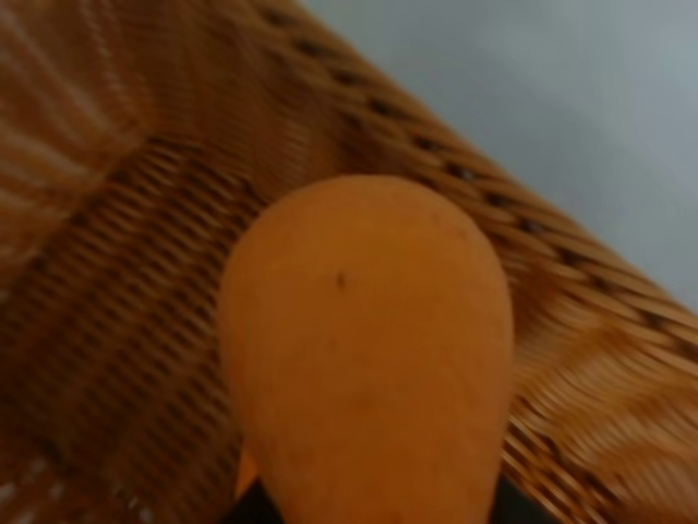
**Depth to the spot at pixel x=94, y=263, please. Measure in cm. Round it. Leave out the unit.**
20

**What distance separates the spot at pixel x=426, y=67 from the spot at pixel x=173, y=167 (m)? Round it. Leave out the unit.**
0.09

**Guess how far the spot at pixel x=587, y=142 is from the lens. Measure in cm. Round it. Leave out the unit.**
23

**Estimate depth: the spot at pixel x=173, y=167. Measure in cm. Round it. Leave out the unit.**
20

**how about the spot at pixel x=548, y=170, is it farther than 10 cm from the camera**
Yes.

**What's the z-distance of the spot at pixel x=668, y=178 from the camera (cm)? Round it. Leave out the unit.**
23

